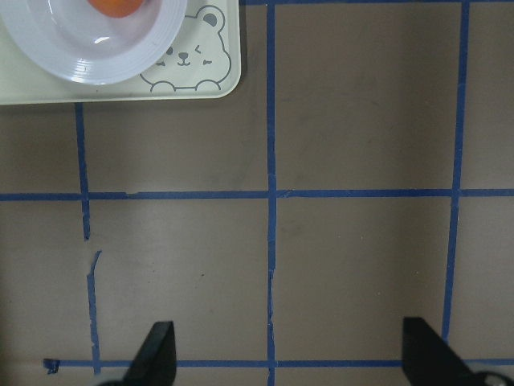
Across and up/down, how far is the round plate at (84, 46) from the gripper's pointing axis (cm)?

Go 22.7 cm left and 21.0 cm up.

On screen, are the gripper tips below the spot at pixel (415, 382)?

No.

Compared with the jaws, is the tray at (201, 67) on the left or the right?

Left, no doubt.

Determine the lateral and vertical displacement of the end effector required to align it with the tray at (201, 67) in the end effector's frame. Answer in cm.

It's 8.4 cm left and 18.4 cm up.

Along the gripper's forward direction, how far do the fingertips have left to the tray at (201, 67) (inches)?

Close to 12.4 in.

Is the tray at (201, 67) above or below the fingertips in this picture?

The tray at (201, 67) appears above the fingertips in the picture.

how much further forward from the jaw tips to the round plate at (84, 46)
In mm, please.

316 mm or so.

